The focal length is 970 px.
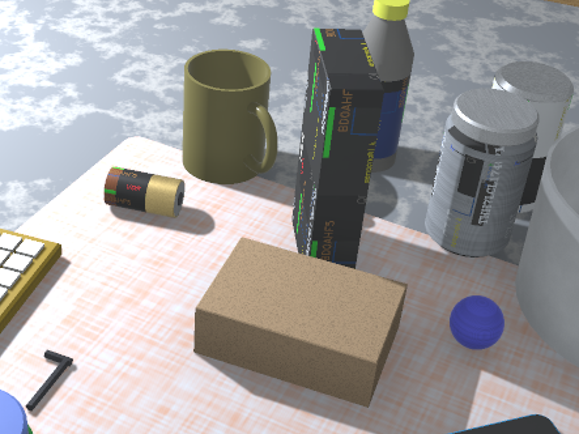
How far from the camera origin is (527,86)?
803mm

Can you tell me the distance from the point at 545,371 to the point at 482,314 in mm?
65

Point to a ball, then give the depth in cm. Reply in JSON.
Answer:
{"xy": [476, 322], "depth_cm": 69.7}

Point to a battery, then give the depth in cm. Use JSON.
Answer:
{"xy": [144, 191], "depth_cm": 80.0}

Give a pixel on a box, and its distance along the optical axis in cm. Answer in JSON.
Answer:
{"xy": [299, 320], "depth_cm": 66.6}

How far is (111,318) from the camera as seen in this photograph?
0.715m

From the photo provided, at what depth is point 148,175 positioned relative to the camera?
0.807m

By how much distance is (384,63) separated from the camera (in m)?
0.835

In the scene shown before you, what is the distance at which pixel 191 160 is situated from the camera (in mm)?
862

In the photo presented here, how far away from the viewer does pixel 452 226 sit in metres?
0.792

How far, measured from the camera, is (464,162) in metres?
0.756

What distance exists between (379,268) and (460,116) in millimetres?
138

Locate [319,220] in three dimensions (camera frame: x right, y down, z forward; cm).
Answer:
(2.2, 0.2, 71.6)

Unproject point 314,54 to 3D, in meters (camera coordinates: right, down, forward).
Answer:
(0.018, -0.120, 0.714)

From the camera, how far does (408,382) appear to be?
2.262 feet

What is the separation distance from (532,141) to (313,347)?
250 millimetres
